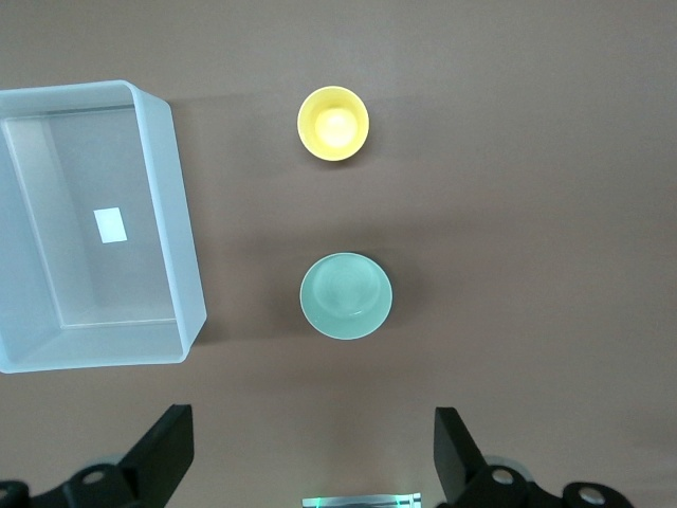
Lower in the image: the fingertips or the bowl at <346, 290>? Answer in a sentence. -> In the image, the fingertips appear lower than the bowl at <346, 290>.
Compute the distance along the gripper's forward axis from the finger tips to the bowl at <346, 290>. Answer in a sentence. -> In the pointing direction, the distance still to close between the jaws and the bowl at <346, 290> is 413 millimeters.
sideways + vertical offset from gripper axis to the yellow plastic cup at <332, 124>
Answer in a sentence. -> The sideways and vertical offset from the gripper's axis to the yellow plastic cup at <332, 124> is 2 millimeters to the left and 199 millimeters up.
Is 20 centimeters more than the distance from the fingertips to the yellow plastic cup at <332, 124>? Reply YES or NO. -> NO.
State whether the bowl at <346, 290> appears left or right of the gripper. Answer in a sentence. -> Measured against the claw, the bowl at <346, 290> lies right.
